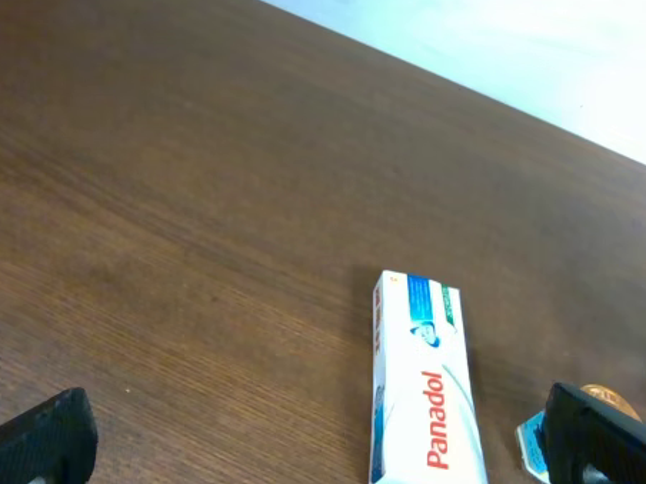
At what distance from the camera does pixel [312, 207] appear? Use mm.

344 millimetres, roughly.

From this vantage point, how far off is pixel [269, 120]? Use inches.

Somewhere near 16 inches.

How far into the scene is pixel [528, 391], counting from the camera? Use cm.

28 centimetres from the camera.

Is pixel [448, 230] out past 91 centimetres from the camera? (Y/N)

N.

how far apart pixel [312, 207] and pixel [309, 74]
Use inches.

8 inches

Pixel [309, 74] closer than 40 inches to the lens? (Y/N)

Y.

